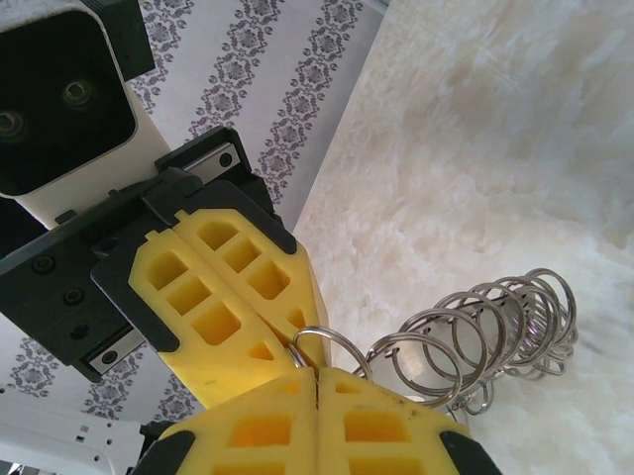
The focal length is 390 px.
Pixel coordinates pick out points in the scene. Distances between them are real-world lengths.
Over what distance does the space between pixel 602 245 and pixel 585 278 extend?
17 mm

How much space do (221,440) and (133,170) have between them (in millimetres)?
110

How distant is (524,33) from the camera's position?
0.985 feet

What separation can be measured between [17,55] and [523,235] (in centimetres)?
24.3

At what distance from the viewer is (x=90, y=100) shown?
0.339 ft

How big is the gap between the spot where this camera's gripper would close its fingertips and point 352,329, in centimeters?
29.7

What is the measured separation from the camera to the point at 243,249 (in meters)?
0.119

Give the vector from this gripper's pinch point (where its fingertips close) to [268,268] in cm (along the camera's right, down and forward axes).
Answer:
(-1.5, -2.7, 2.3)

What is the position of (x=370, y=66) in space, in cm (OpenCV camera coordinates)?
(8.9, -29.1, 64.6)

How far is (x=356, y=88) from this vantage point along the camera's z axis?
68.1 cm

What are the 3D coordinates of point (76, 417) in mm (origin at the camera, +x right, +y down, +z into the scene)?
(-257, 188, 412)

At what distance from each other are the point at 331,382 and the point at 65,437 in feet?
1.452

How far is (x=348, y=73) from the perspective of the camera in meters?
0.740

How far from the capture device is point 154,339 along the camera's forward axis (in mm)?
101

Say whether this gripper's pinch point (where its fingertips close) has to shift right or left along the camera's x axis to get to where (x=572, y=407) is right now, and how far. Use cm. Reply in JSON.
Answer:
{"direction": "right", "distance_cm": 11.3}

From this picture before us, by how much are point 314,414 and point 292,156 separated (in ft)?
2.315

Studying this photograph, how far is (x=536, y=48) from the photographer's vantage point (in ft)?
0.923

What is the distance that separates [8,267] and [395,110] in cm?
45.1

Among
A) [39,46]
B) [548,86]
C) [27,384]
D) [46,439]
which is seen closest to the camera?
[39,46]

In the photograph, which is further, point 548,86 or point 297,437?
point 548,86

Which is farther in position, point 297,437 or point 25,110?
point 25,110

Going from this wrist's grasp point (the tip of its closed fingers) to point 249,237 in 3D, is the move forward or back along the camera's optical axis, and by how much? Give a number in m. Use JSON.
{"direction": "forward", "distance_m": 0.027}

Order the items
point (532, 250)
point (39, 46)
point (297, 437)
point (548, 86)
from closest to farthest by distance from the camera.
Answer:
point (297, 437)
point (39, 46)
point (532, 250)
point (548, 86)

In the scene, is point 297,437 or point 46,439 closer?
point 297,437

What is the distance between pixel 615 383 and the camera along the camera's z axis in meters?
0.160

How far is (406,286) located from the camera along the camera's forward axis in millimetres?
324

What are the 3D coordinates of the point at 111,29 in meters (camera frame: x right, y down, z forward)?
(-0.056, -0.058, 0.105)
